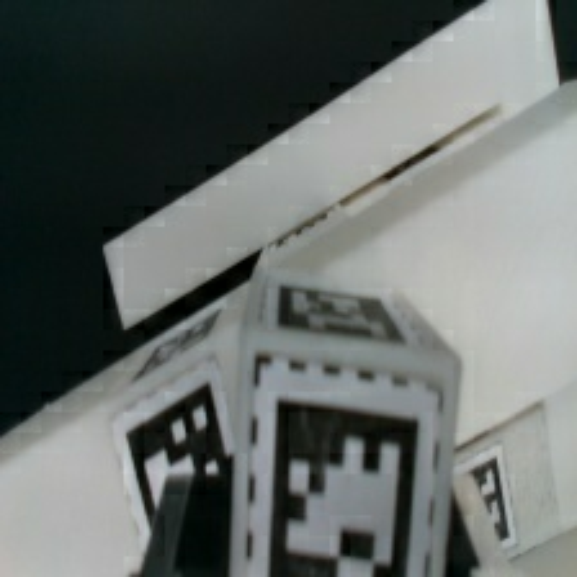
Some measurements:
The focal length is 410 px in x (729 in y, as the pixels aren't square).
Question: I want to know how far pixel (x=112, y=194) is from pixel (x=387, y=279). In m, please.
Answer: Around 0.129m.

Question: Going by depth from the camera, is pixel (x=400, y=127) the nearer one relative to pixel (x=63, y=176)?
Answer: Yes.

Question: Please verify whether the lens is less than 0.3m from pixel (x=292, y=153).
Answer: Yes.

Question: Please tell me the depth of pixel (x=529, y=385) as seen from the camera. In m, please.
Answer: Around 0.091m.

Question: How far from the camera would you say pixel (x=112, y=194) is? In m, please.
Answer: Around 0.172m.

